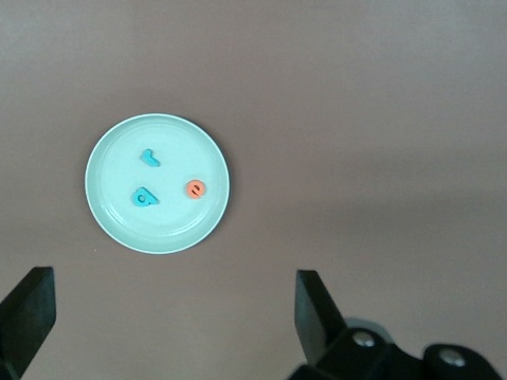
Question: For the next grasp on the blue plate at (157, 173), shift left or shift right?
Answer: left

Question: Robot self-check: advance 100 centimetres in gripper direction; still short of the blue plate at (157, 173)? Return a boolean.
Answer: false

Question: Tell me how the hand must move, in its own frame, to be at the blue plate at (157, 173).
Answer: 5.4 centimetres left / 5.0 centimetres down / 41.5 centimetres forward

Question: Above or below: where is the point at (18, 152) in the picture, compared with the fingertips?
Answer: above

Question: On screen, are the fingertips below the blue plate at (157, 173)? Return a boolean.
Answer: true

